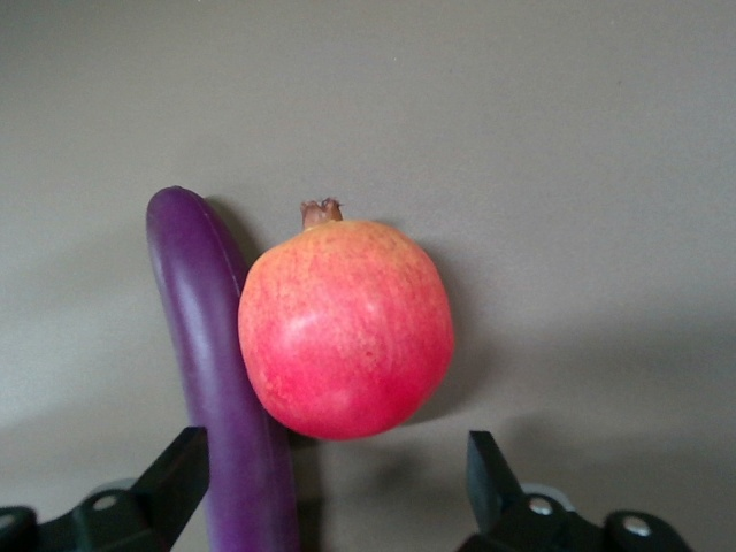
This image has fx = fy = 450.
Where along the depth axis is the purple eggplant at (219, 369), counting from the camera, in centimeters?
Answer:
~17.9 cm
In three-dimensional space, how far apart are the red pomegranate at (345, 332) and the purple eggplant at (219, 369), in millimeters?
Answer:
~73 mm
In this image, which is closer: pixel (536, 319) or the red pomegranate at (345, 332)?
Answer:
The red pomegranate at (345, 332)
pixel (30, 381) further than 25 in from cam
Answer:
No
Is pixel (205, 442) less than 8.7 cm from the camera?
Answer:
No
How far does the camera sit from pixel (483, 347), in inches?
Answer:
~7.4 in
